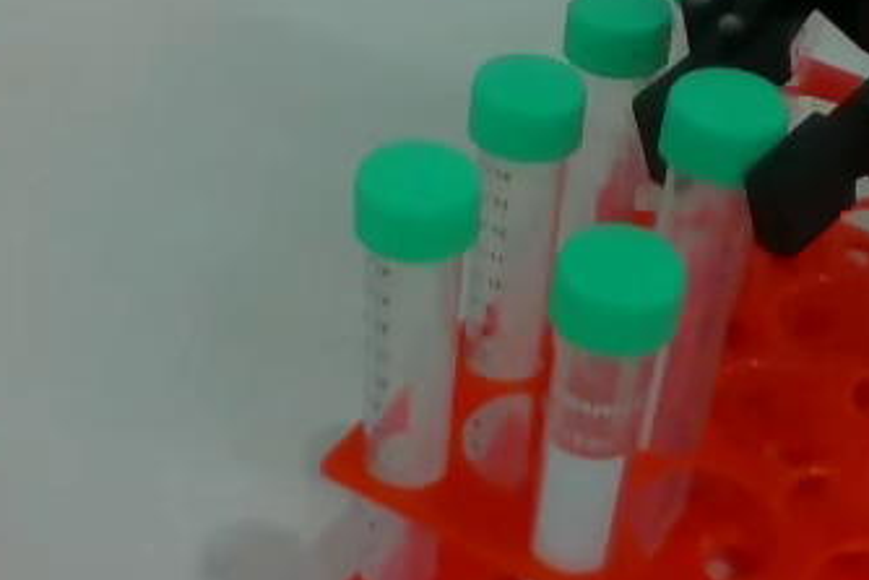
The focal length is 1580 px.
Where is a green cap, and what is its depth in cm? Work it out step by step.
Location: (620, 276)
Opposite edges: (555, 278), (682, 303)
Size in the image = sqrt((682 - 555)**2 + (303 - 278)**2) = 129 px
Physical size ~ 2.0 cm
Distance = focal length * physical size / size in the image = 1580 * 2.0 / 129 = 24.5 cm
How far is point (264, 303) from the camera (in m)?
0.396
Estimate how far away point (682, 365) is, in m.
0.287
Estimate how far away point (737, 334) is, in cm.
34.6
